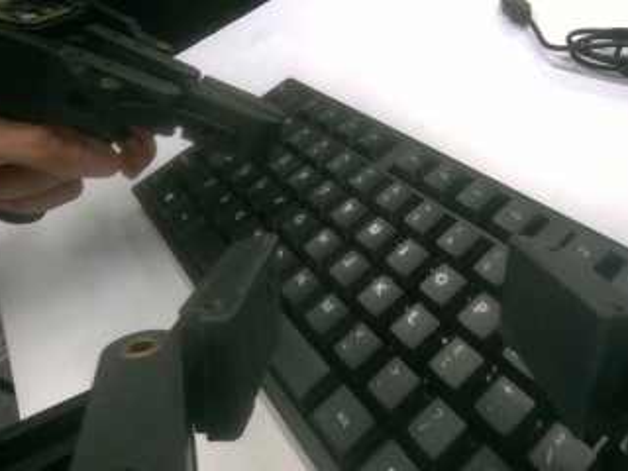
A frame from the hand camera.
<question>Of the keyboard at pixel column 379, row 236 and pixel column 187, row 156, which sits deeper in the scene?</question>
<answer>Pixel column 187, row 156.</answer>
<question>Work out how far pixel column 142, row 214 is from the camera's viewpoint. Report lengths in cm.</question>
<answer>27.4 cm.</answer>
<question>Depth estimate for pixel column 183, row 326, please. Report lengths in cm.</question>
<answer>7.3 cm.</answer>
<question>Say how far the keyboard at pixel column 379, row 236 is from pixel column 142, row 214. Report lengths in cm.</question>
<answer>16.6 cm.</answer>
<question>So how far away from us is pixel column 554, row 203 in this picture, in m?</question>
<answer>0.184 m.</answer>
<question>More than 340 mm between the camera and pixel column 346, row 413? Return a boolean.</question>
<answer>False</answer>
